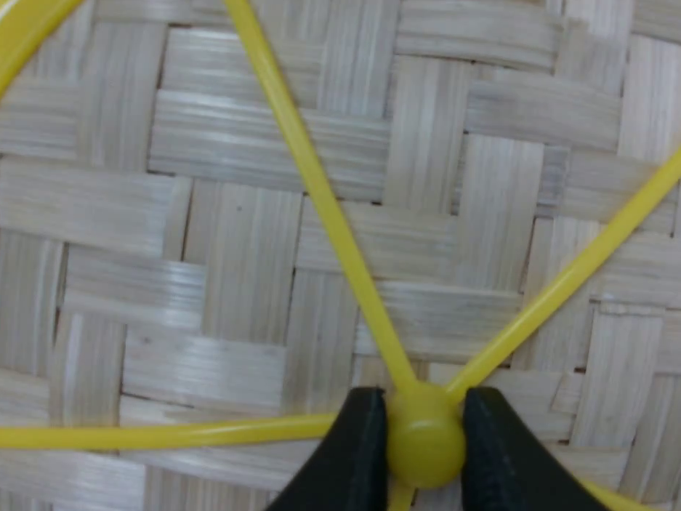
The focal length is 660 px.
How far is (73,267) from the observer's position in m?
0.129

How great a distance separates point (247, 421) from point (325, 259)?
0.113 ft

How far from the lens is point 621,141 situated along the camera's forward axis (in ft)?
0.415

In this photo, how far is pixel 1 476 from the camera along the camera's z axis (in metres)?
0.134

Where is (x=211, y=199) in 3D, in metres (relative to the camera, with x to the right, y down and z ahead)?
(-0.024, -0.010, 0.126)

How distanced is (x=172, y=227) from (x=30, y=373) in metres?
0.040

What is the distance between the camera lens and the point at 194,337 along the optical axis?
0.128 m

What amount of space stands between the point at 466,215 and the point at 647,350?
45mm

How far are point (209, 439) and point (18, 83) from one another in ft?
0.245

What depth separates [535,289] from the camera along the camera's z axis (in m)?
0.126

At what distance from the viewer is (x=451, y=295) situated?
125 millimetres

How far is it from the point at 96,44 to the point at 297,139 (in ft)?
0.132

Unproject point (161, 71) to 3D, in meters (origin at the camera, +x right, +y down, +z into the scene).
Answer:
(-0.032, -0.034, 0.125)

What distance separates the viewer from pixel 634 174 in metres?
0.127

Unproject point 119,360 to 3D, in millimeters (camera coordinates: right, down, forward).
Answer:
(-42, 20, 130)

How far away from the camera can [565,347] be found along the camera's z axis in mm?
126

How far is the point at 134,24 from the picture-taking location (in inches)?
4.91

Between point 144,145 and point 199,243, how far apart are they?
20 mm
